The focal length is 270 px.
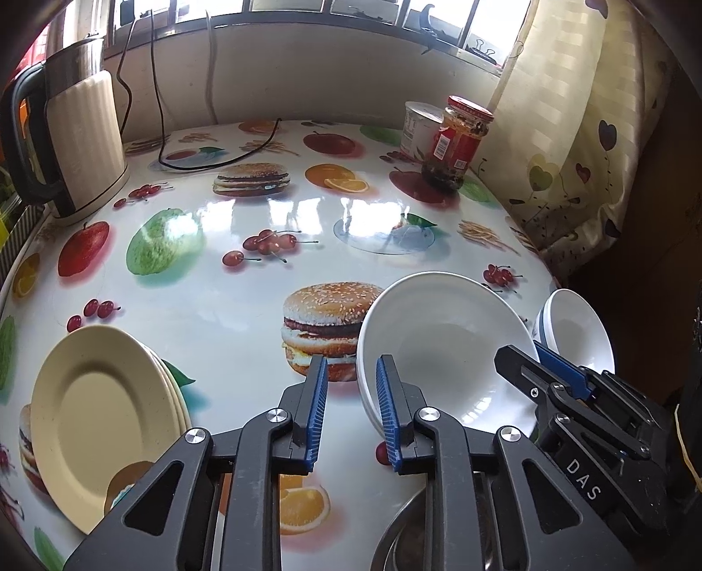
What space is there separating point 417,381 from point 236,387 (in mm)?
116

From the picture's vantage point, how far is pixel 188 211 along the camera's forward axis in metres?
0.241

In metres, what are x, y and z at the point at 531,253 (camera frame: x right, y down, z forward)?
(0.258, -0.058, 0.313)

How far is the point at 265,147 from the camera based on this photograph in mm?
341

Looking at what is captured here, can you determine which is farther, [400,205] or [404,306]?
[400,205]

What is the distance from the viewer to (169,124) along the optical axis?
356mm

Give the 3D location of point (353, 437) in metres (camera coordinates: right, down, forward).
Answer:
(0.003, 0.092, 0.157)

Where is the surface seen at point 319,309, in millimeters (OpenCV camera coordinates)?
(-23, 12, 206)

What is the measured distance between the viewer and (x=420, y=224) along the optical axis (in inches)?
11.55

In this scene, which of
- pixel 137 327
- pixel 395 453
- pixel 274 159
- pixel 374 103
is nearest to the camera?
pixel 395 453

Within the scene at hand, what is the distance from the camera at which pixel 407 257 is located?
0.257 m

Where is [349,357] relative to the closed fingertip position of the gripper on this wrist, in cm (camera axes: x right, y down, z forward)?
(0.0, 1.0, 5.8)

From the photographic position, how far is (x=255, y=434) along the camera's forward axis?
66 mm

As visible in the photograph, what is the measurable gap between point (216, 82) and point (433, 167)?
0.411 metres

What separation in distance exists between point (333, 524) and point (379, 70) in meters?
0.623

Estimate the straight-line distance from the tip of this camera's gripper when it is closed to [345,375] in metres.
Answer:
0.055

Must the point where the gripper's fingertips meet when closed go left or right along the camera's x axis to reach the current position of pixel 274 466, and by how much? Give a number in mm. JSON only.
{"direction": "left", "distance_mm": 20}

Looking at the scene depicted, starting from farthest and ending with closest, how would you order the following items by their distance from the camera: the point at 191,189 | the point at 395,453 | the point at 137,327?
the point at 191,189 → the point at 137,327 → the point at 395,453

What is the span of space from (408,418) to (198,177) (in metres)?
0.344

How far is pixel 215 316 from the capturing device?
185 mm

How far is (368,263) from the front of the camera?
24.3 cm

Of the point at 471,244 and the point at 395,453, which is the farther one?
the point at 471,244

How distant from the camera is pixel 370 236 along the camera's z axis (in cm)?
26.3

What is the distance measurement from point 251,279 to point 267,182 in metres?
0.142

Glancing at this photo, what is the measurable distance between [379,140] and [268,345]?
1.337 feet

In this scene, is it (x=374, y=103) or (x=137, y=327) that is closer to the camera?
(x=137, y=327)

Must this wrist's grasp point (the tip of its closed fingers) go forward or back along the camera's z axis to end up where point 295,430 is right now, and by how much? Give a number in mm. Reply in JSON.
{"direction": "back", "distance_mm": 58}
